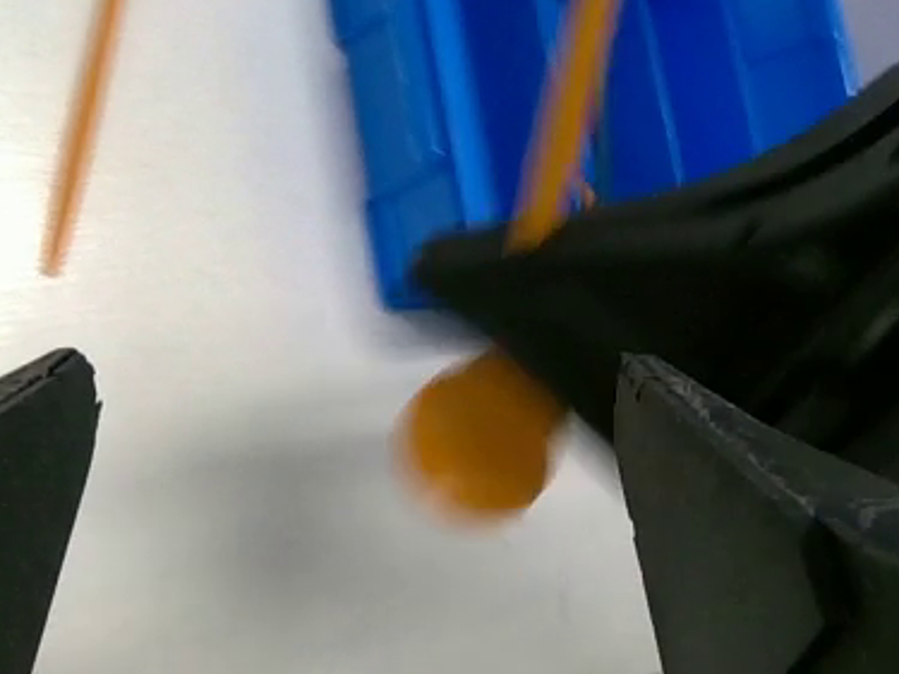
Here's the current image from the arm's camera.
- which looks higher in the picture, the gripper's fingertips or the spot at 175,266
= the spot at 175,266
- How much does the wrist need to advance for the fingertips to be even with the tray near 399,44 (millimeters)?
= 260
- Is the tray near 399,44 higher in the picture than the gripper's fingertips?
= yes
